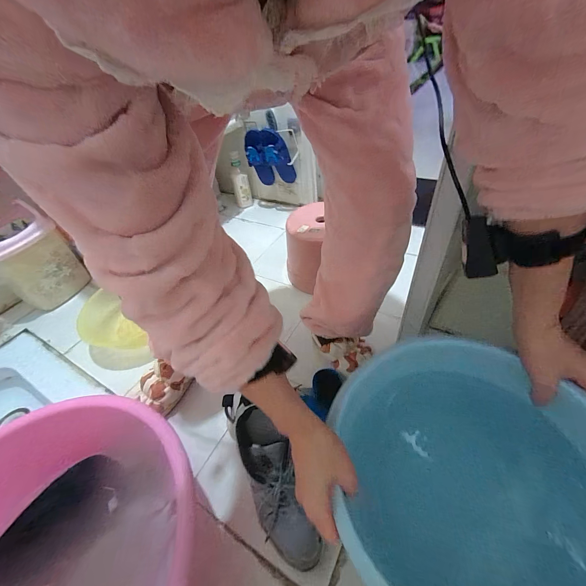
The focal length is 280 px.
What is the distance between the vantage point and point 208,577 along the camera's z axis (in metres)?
0.464

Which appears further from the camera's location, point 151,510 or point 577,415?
point 151,510

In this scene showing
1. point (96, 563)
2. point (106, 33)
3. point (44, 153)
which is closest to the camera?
point (106, 33)

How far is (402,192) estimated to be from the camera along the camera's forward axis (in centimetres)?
37.6

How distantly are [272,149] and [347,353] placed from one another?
846mm

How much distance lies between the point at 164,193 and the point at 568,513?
521 mm

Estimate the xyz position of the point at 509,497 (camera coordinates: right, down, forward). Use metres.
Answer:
(0.297, 0.280, 0.383)

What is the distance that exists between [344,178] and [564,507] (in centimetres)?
47.5

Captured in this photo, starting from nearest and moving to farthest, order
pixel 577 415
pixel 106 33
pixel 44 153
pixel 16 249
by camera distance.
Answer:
1. pixel 106 33
2. pixel 44 153
3. pixel 577 415
4. pixel 16 249

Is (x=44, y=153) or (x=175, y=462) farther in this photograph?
(x=175, y=462)

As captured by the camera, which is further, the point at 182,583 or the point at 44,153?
the point at 182,583

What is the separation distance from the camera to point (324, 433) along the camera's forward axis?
0.305 m

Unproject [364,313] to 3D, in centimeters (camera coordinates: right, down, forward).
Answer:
(13.6, 4.0, 53.2)

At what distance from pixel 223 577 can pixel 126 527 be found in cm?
18.2

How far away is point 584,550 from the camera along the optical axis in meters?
0.290

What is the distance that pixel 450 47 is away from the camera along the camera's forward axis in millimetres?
224

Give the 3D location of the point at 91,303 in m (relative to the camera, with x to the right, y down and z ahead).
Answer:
(-0.621, 0.033, 0.863)

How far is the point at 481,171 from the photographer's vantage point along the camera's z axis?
0.930 feet

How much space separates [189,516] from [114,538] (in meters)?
0.188

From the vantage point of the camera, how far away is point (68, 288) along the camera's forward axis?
1020mm

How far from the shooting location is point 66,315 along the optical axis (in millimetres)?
979

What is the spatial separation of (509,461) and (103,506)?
25.70 inches

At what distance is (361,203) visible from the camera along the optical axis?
0.393m
